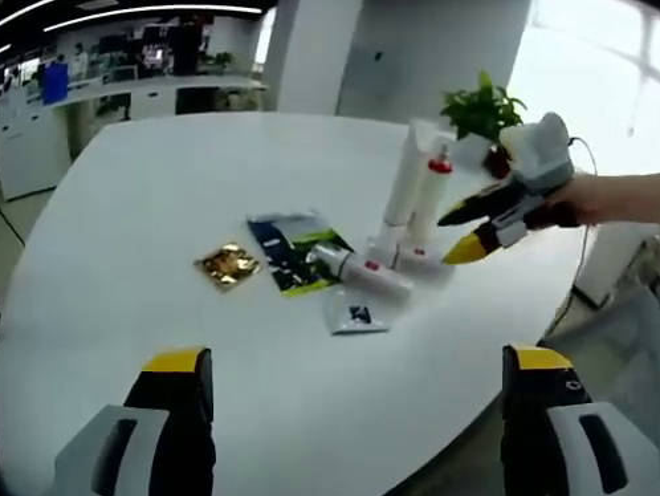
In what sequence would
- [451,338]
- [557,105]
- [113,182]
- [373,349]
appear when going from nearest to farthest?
[373,349] < [451,338] < [113,182] < [557,105]

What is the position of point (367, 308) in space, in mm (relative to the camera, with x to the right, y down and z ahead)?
(41, 66, 299)

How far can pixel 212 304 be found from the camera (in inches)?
10.48

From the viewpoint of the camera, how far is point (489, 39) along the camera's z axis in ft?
5.577

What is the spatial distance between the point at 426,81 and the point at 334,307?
2.917m

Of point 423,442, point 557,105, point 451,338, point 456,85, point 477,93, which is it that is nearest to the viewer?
point 423,442

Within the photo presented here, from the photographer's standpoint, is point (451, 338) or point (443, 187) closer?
point (451, 338)

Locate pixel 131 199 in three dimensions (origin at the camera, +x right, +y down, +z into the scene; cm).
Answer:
(-33.7, -7.5, 38.2)

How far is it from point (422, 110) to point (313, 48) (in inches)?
51.36

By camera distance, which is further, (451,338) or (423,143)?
(423,143)

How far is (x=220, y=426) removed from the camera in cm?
17.0

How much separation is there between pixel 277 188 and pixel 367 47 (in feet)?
11.008

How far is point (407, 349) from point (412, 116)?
296.2cm

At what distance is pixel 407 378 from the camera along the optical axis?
23.4cm

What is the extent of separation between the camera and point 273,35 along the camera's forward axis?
90.30 inches

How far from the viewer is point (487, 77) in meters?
0.847

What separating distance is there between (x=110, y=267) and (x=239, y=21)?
5915 millimetres

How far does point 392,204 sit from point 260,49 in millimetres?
5609

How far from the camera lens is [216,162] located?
54.6cm

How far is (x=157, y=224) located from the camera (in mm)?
346

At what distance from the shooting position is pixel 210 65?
297.0 cm

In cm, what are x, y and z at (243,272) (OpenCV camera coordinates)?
(-9.9, 2.9, 31.0)

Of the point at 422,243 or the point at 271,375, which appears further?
the point at 422,243
